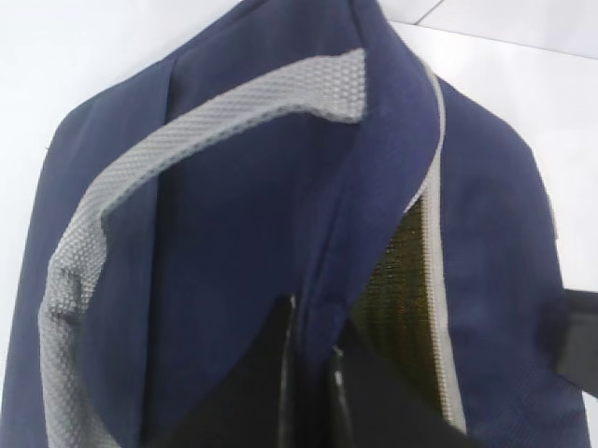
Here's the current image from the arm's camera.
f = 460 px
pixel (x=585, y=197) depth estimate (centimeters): 54.8
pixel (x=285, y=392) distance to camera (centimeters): 7.5
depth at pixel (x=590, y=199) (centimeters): 55.2
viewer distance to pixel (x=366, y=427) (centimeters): 6.5
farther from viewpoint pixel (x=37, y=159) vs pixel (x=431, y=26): pixel (x=431, y=26)
